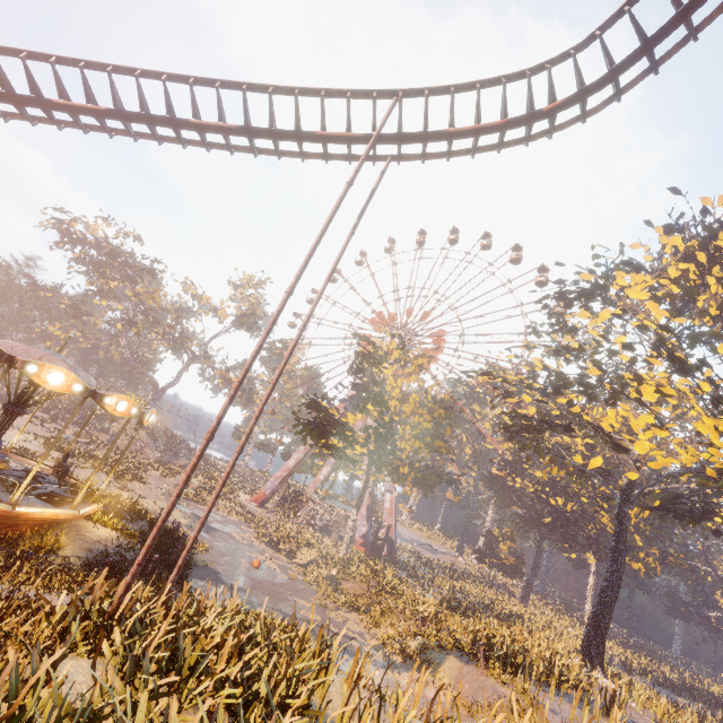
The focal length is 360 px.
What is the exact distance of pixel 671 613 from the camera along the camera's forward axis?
57875mm

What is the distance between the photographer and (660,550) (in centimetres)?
4319

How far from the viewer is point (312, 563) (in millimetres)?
26016

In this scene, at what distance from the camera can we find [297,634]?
791 cm

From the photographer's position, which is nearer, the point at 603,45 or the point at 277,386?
the point at 603,45

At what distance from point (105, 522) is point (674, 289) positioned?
36265 mm

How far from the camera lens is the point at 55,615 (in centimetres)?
629

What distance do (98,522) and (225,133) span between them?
602 inches

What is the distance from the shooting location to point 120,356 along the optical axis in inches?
2475

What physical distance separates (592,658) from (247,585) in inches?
818

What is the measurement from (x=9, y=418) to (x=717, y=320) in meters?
37.6

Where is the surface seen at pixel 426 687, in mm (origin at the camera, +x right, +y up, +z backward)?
(2517, -12629, -14008)

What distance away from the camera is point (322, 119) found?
490 inches

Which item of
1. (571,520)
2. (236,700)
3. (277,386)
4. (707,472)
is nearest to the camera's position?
(236,700)

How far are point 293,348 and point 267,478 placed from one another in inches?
2689

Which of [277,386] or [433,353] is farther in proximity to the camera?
[277,386]

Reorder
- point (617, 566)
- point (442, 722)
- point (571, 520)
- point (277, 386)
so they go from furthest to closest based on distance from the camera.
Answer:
point (277, 386)
point (571, 520)
point (617, 566)
point (442, 722)

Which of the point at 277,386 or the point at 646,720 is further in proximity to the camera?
the point at 277,386

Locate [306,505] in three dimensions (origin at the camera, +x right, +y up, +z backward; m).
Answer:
(-6.61, -17.37, -43.59)

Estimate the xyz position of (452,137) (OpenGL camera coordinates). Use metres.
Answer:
(3.11, 7.68, -12.38)

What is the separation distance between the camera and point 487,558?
165ft

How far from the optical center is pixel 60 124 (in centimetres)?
1375

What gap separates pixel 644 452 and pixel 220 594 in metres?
23.4
